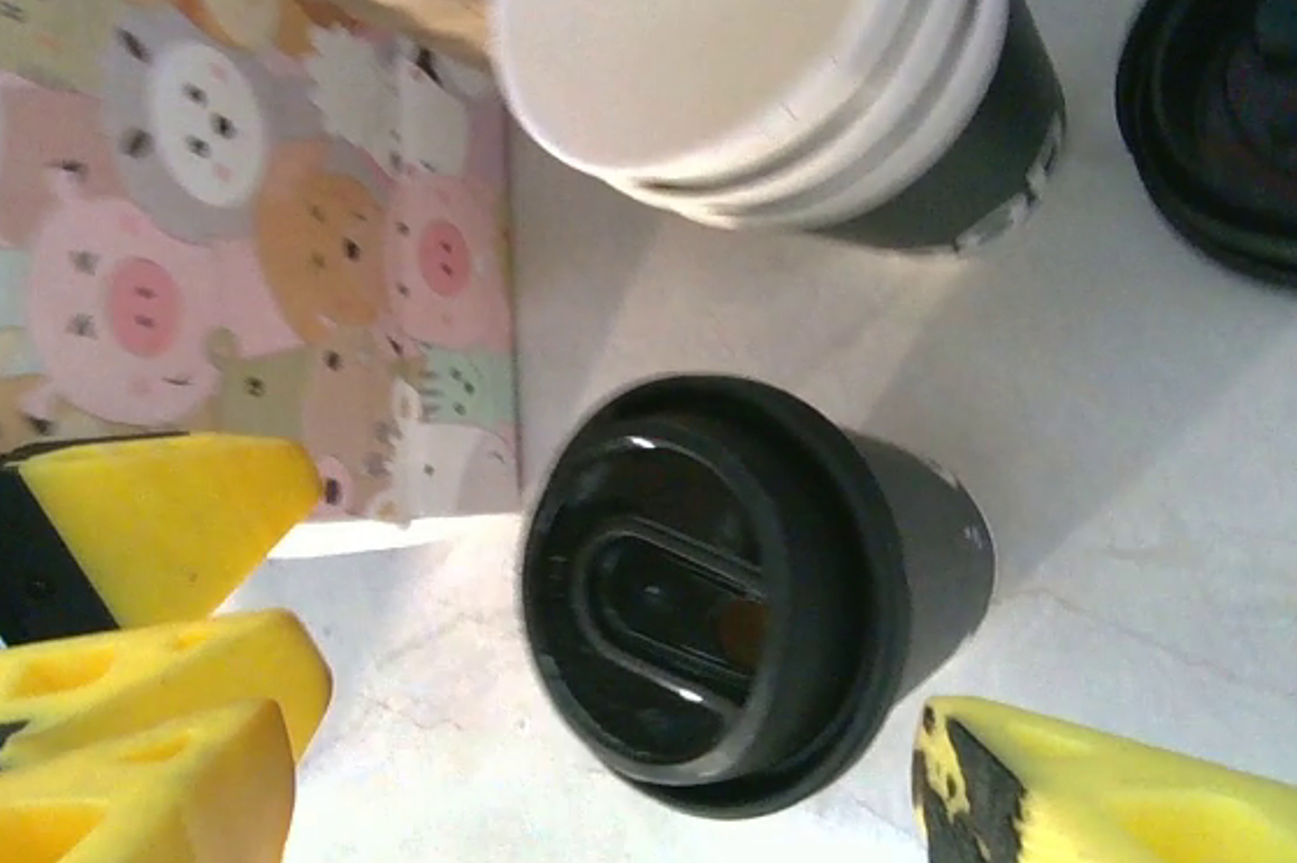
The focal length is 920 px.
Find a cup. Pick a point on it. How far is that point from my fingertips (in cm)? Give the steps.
Where the fingertips would meet: pixel (600, 746), depth ~ 9.3 cm
Cup: pixel (752, 571), depth ~ 16.1 cm
Ahead = object depth - fingertip depth = 16.1 - 9.3 = 6.8 cm
Right of the fingertips ~ 2.8 cm
Down from the fingertips ~ -0.5 cm
Total distance = sqrt(ahead**2 + right**2 + down**2) = sqrt(6.8**2 + 2.8**2 + (-0.5)**2) = 7.4 cm
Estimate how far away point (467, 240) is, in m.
0.347
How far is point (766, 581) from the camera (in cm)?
15.7
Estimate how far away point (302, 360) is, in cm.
27.7
